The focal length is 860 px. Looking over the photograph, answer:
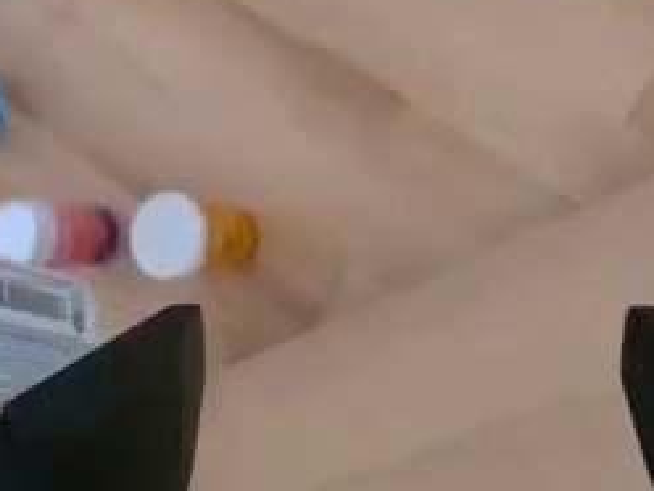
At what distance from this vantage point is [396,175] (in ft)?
1.530

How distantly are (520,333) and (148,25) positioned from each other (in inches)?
12.07

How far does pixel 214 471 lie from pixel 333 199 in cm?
15.9

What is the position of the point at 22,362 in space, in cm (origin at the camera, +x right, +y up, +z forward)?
(-10.6, -4.0, 30.2)

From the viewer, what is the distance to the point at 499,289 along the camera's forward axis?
39.7 centimetres

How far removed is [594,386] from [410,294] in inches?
3.71

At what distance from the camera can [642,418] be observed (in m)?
0.102

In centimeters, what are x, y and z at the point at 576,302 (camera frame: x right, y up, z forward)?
(11.1, -2.5, 38.2)

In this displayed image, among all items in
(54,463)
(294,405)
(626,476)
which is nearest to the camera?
(54,463)

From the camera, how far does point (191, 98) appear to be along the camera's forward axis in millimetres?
523

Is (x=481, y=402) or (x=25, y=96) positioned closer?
(x=481, y=402)

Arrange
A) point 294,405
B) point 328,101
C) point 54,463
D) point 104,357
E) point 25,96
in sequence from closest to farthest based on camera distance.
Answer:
point 54,463 < point 104,357 < point 294,405 < point 328,101 < point 25,96

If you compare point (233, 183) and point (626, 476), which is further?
point (233, 183)

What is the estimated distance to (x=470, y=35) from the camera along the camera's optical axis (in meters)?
0.449

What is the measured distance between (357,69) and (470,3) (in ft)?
0.237

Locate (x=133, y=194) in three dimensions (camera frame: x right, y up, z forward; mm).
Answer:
(-122, 33, 541)

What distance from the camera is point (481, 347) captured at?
40.0cm

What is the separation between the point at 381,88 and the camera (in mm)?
471

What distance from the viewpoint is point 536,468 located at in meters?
0.389

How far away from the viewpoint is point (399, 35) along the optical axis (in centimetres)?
46.7

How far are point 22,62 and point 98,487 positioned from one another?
56.1cm

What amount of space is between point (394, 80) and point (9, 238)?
0.761 feet

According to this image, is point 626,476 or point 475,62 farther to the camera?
point 475,62
